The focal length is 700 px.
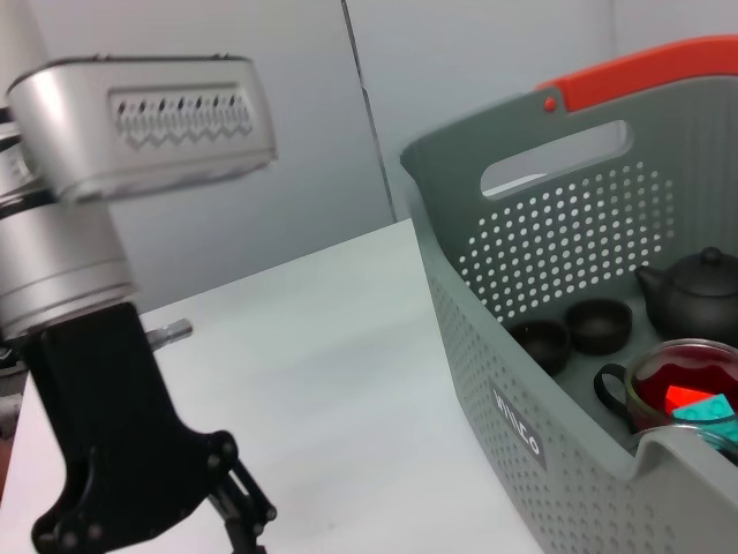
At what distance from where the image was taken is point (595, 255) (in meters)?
0.52

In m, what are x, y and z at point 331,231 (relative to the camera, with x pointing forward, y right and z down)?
(0.849, -0.054, -0.061)

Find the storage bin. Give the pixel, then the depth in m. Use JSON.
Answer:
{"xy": [519, 382], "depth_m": 0.305}

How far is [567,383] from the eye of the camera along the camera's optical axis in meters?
0.49

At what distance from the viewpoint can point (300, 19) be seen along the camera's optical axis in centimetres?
72.4

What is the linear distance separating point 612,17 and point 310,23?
32.8 cm

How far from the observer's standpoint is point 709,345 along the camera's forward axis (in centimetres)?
43.1

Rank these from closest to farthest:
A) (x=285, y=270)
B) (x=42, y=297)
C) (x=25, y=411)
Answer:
(x=42, y=297) < (x=25, y=411) < (x=285, y=270)

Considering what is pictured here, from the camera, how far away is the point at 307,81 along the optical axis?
75.7cm

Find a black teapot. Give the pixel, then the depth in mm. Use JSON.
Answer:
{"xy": [694, 289], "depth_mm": 474}

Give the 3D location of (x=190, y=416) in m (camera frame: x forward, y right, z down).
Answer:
(0.564, -0.149, 0.108)

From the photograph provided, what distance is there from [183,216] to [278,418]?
0.35 meters

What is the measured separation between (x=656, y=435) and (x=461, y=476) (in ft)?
0.85

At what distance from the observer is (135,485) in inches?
11.01

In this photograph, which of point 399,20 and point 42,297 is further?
point 399,20

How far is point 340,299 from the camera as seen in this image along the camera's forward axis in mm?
659

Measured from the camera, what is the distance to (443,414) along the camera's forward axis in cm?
49.4

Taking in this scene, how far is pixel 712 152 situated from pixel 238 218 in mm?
513

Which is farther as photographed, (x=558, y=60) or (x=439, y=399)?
(x=558, y=60)
